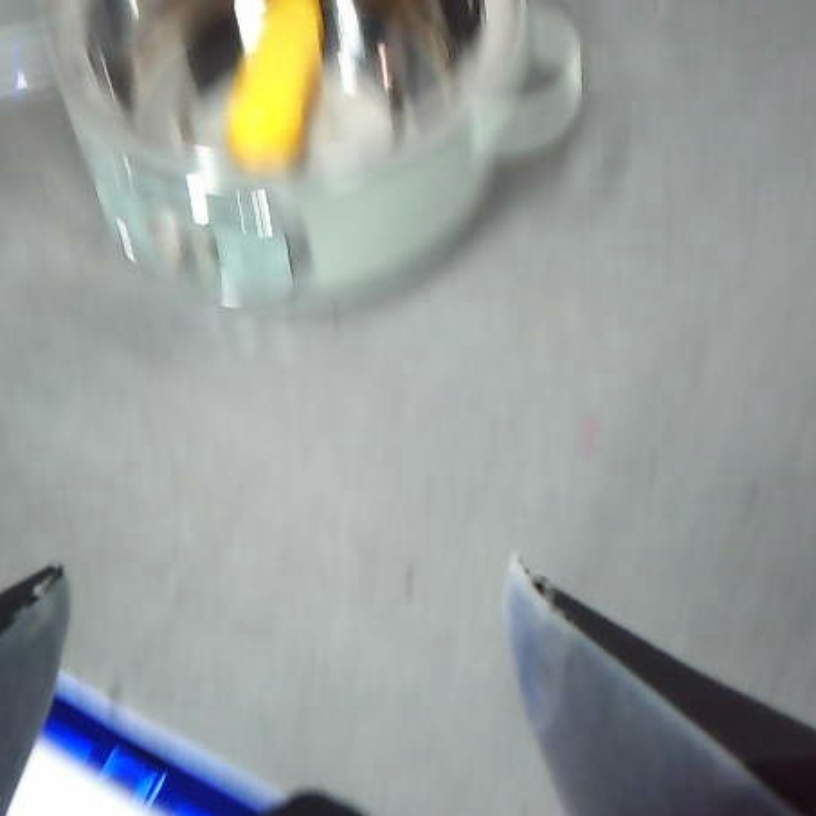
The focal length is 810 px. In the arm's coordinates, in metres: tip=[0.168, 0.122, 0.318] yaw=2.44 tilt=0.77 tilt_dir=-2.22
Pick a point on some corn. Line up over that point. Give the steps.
Corn: pixel (276, 74)
Where the gripper would land: (321, 727)
Offset right in the picture ≈ -0.025 m
Offset up in the picture ≈ 0.338 m
Picture right, in the arm's axes = (cos(yaw), sin(yaw)) = (cos(2.44), sin(2.44)) = (-0.764, 0.645)
Picture up, in the arm's axes = (-sin(yaw), cos(yaw)) = (-0.645, -0.764)
Move = offset right · picture right + offset up · picture up = -0.025 · (-0.764, 0.645) + 0.338 · (-0.645, -0.764) = (-0.199, -0.274) m
Goal = tip + move = (0.168, 0.122) + (-0.199, -0.274) = (-0.031, -0.152) m
Distance to move = √((-0.199)² + (-0.274)²) = 0.339 m
Lined up to begin with (within 0.02 m)? 0.339 ≥ 0.02, so no
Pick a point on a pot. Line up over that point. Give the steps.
Pot: pixel (397, 199)
Where the gripper would land: (321, 727)
Offset right in the picture ≈ 0.036 m
Offset up in the picture ≈ 0.233 m
Picture right, in the arm's axes = (cos(yaw), sin(yaw)) = (cos(2.44), sin(2.44)) = (-0.764, 0.645)
Picture up, in the arm's axes = (-sin(yaw), cos(yaw)) = (-0.645, -0.764)
Move = offset right · picture right + offset up · picture up = 0.036 · (-0.764, 0.645) + 0.233 · (-0.645, -0.764) = (-0.178, -0.155) m
Goal = tip + move = (0.168, 0.122) + (-0.178, -0.155) = (-0.010, -0.033) m
Distance to move = √((-0.178)² + (-0.155)²) = 0.236 m
Lined up to begin with (within 0.02 m)? 0.236 ≥ 0.02, so no
